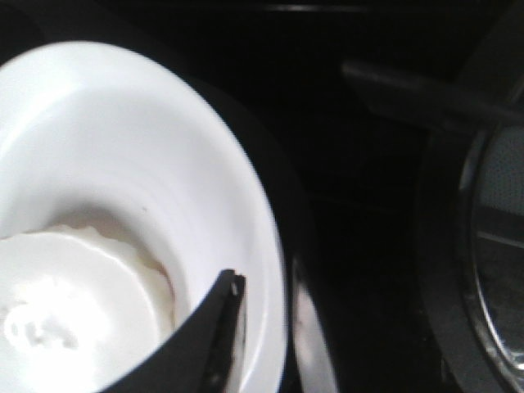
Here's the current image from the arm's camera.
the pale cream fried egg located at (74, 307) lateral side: Left
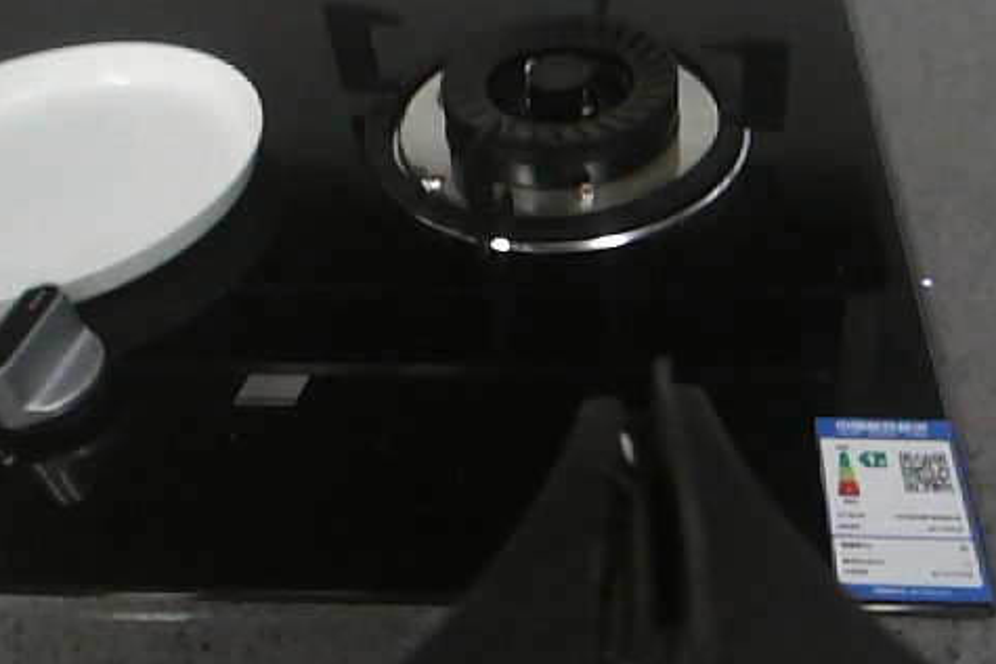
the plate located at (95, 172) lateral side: Left
